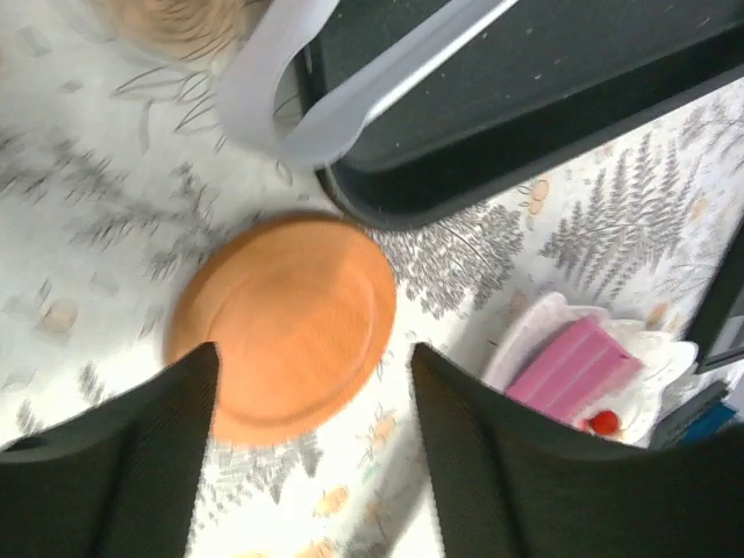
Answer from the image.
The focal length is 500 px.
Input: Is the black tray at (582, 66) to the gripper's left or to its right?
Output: Right
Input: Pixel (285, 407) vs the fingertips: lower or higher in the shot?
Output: Lower
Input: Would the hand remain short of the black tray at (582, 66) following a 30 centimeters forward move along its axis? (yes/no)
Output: No
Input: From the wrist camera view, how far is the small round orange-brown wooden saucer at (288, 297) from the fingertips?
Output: 2.7 centimeters
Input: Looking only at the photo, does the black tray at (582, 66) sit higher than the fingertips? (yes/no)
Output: Yes
